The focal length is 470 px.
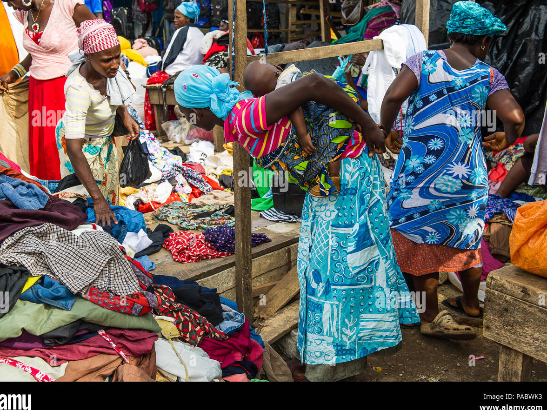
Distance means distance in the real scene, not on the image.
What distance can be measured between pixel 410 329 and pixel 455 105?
1.74 meters

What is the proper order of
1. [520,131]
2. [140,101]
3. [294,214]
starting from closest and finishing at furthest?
[520,131] < [294,214] < [140,101]

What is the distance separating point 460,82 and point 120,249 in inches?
86.1

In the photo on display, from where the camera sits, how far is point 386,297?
2527mm

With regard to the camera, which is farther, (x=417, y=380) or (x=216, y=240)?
(x=216, y=240)

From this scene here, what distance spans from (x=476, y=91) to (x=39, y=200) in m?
2.61

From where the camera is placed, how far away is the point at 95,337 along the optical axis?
216 cm

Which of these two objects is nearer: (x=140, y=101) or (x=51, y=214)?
(x=51, y=214)

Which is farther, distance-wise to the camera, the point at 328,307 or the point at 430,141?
the point at 430,141

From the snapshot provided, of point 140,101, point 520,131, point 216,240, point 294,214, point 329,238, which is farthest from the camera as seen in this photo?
point 140,101

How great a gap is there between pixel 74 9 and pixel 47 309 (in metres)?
2.46

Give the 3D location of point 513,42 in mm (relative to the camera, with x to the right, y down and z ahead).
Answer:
(2562, -1743, 5080)

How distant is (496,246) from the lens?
13.3 feet

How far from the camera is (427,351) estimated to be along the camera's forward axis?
3.36 meters

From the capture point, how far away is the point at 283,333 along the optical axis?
3296 millimetres

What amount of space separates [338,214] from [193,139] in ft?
17.2

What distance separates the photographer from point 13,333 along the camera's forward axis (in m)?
1.98

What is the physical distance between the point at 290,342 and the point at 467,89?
2.04 m

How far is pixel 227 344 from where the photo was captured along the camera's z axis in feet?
8.72

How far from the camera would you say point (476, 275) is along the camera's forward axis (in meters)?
3.43

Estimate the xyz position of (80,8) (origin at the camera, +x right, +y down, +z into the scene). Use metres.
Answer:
(-1.47, -1.49, 3.54)

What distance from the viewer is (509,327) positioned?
1.92 m

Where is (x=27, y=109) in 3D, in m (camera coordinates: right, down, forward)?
(-2.20, -0.85, 4.15)
